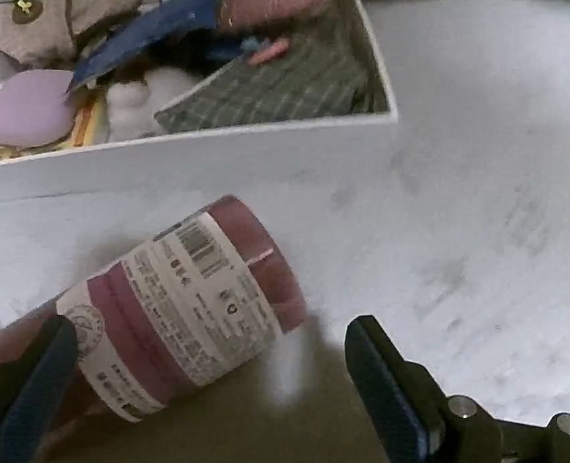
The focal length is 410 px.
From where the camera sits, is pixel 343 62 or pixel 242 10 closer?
pixel 343 62

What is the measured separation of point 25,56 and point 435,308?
0.279 metres

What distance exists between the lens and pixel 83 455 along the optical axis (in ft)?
0.432

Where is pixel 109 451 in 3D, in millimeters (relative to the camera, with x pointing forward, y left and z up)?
(133, 63, -87)

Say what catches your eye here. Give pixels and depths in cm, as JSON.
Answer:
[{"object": "patchwork toy", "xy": [53, 23], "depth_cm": 22.4}, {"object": "checked cloth", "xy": [281, 93], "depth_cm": 17.5}, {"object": "grey bedspread", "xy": [515, 275], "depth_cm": 16.1}, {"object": "white box", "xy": [186, 160], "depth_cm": 19.4}, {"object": "maroon tube", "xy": [186, 309], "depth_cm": 12.0}]

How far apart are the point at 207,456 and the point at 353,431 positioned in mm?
53

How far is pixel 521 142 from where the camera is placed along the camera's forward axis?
20.4cm

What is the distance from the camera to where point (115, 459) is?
13.1cm

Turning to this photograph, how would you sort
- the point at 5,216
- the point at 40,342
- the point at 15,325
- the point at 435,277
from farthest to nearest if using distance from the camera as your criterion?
1. the point at 5,216
2. the point at 435,277
3. the point at 15,325
4. the point at 40,342

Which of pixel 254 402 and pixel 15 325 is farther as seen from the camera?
pixel 254 402

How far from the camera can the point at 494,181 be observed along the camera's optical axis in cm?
19.1

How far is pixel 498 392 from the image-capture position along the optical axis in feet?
0.440

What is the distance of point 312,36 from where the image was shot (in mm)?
207

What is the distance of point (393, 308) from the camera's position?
160 mm

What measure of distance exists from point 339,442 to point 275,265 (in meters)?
0.068

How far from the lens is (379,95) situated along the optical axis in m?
0.188

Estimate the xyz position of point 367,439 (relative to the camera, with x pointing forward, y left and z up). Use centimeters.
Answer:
(13.2, -3.2, -7.3)

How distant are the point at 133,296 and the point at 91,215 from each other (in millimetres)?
104
